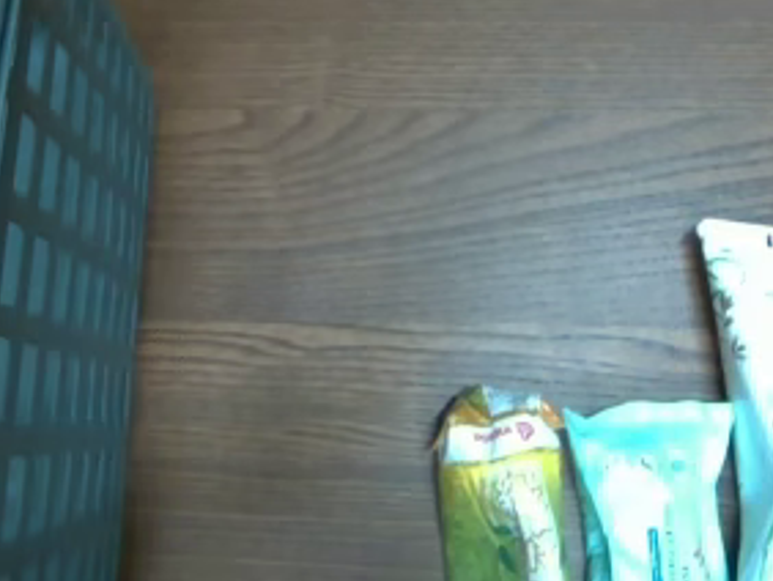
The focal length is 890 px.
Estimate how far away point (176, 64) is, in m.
0.53
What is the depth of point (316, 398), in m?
0.47
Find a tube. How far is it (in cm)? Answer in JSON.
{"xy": [771, 264], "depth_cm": 45.3}
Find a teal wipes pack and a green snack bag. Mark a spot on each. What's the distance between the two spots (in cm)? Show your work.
Teal wipes pack: pixel (651, 448), depth ≈ 42.8 cm
Green snack bag: pixel (497, 442), depth ≈ 42.0 cm
Gap across the image ≈ 7.6 cm
Depth gap = 42.8 - 42.0 = 0.8 cm
Distance = √(gap across the image² + depth gap²) = √(7.6² + 0.8²) = 7.6 cm
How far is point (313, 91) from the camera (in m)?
0.52
